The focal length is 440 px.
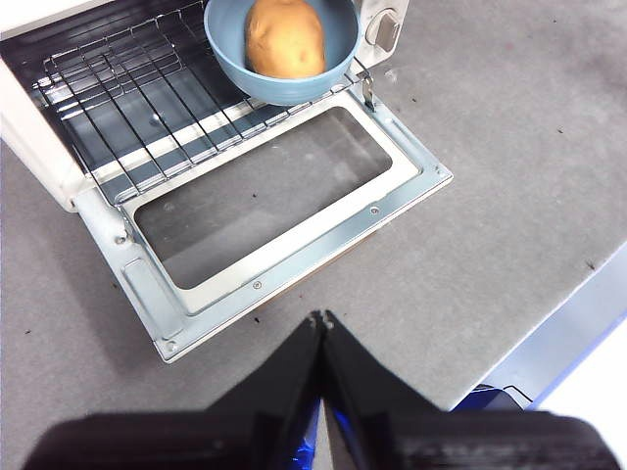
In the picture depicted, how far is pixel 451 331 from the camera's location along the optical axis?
39.2 cm

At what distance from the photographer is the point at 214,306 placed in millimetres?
340

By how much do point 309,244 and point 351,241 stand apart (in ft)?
0.12

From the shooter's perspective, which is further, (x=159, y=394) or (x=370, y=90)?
(x=370, y=90)

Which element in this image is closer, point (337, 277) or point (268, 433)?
point (268, 433)

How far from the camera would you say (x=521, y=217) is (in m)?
0.45

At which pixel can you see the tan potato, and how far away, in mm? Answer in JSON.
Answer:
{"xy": [285, 37], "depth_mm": 358}

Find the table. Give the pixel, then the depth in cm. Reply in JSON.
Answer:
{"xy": [509, 147], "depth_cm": 48.5}

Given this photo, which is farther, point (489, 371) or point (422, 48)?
point (422, 48)

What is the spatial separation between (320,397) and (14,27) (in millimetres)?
259

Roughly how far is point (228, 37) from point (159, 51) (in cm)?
12.1

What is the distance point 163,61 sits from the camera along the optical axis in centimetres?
46.1

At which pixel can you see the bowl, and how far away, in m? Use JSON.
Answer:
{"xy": [285, 90], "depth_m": 0.353}

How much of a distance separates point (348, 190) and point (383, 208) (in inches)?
2.62

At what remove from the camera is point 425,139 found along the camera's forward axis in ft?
1.59

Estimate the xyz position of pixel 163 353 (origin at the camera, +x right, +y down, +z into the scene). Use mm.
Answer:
(-113, 85, 320)

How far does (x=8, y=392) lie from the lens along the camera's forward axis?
34.7 cm

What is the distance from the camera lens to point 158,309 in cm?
33.4

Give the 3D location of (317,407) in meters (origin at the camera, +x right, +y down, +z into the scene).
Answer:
(-0.001, 0.044, 0.114)

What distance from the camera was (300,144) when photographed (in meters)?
0.47
